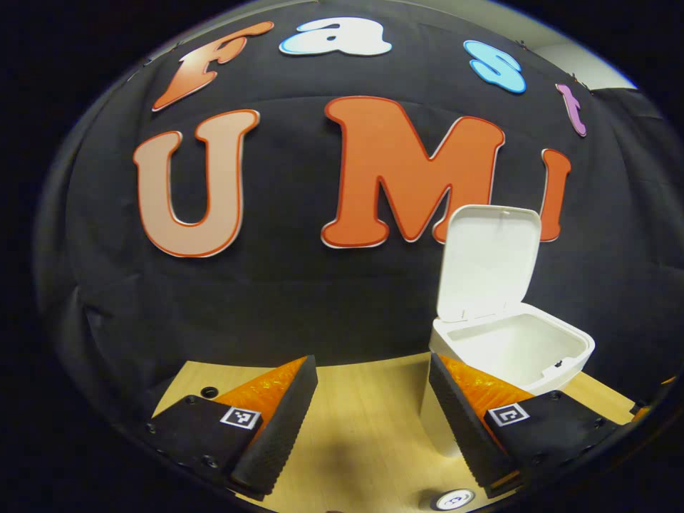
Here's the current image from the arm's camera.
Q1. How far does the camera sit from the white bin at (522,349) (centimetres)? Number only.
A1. 28.4

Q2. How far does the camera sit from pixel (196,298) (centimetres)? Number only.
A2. 43.2

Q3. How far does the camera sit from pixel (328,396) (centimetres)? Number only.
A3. 46.4

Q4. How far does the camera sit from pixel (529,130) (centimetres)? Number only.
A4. 32.6

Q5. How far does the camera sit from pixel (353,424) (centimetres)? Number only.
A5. 37.6

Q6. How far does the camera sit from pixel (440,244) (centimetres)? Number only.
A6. 41.9

